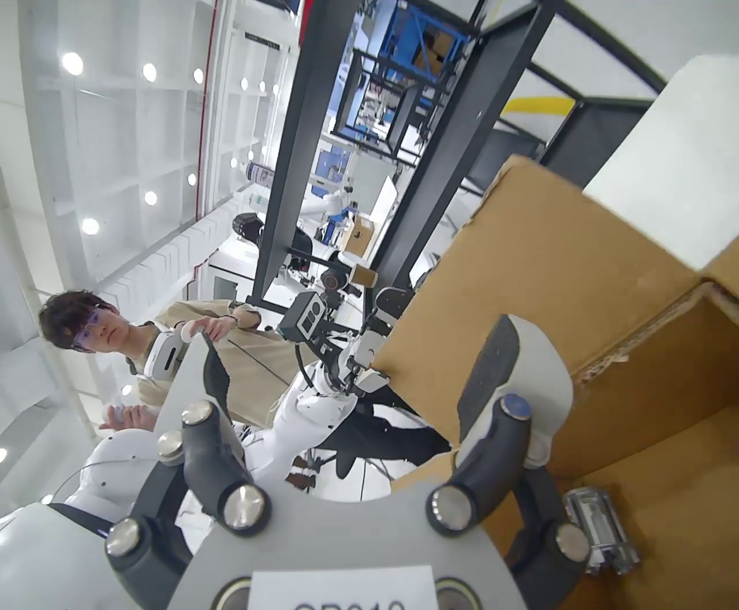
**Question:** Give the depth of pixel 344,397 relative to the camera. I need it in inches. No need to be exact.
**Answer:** 17 inches

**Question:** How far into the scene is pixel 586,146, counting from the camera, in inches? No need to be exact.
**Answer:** 25 inches

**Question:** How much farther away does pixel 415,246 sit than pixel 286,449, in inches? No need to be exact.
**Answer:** 4 inches

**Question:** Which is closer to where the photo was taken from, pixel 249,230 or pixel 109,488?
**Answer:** Pixel 109,488

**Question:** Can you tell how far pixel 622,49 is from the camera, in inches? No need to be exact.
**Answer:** 16 inches

